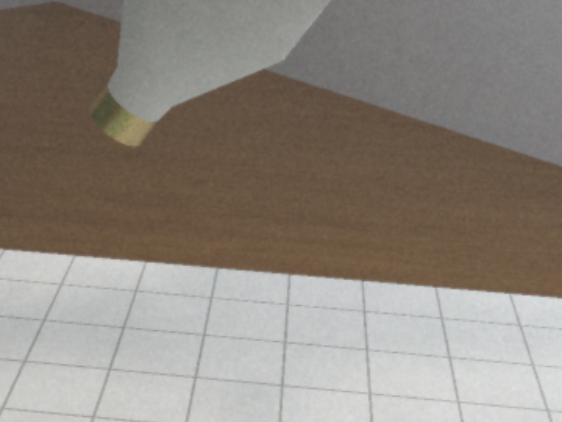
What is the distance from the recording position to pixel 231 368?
58.2 centimetres

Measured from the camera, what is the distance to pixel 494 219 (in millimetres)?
2771

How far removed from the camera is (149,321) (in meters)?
0.620

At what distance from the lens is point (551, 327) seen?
65.2cm

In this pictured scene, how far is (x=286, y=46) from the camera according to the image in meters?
0.507
